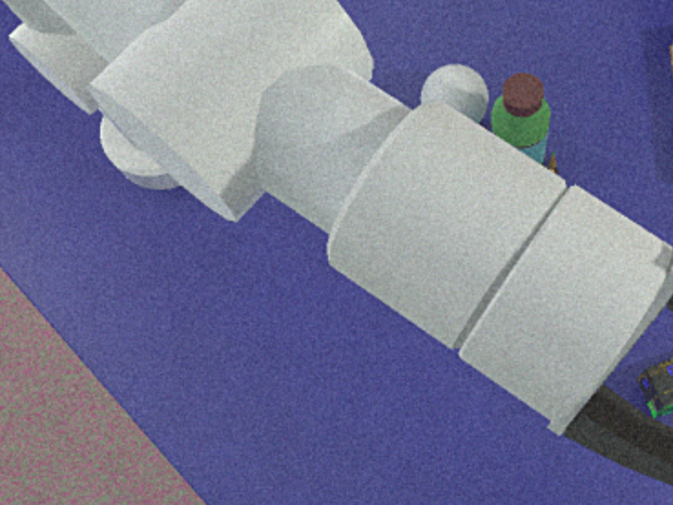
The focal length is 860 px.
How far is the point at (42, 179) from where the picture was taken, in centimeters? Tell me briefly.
77.8 cm.

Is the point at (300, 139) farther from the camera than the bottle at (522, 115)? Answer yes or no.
no

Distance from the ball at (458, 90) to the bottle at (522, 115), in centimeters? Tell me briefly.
~8.3 cm

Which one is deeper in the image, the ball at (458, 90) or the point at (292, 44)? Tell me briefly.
The ball at (458, 90) is more distant.

